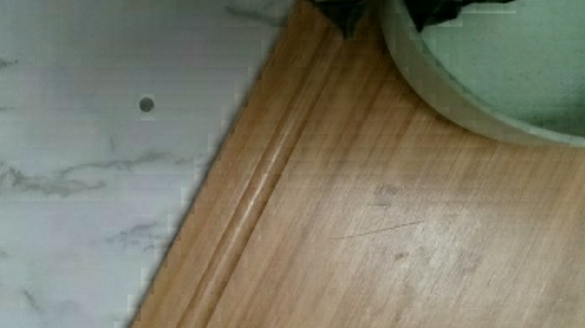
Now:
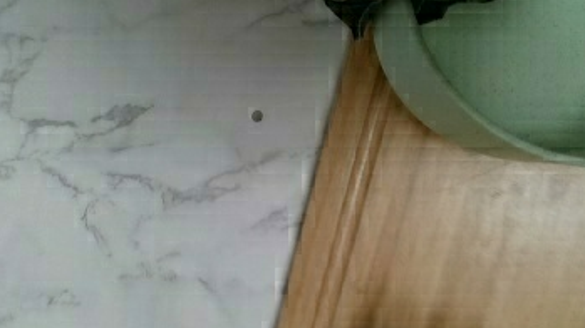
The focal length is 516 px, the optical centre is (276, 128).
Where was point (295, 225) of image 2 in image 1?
[162, 246]
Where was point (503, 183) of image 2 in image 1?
[410, 244]
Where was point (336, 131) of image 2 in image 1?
[235, 143]
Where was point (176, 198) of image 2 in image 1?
[19, 183]
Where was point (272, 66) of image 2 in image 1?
[178, 50]
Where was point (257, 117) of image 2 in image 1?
[145, 107]
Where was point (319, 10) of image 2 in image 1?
out of view
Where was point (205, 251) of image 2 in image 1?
[40, 258]
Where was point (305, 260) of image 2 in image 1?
[163, 292]
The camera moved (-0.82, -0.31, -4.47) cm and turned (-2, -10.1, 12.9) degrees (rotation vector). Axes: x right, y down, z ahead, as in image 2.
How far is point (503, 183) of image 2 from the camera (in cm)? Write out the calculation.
In image 1: (410, 244)
Lens distortion: small
Without the rotation = (410, 244) rotated by (2, 10.1, -12.9) degrees = (534, 187)
Disparity in x = 534 - 503 = 31 px
Pixels from centre = 534 - 276 = 258 px
Depth = (focal length * move right - pixels from centre * move ahead) / disparity = (516 * (-0.82) - 258 * (-4.47)) / 31 = (-423.12 - (-1153.26)) / 31 = 730.14 / 31 = 23.6 cm
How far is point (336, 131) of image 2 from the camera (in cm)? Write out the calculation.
In image 1: (235, 143)
Lens distortion: small
Without the rotation = (235, 143) rotated by (2, 10.1, -12.9) degrees = (328, 124)
Disparity in x = 328 - 336 = -8 px, too small to triangulate
Estimated depth ≈ 24.8 cm
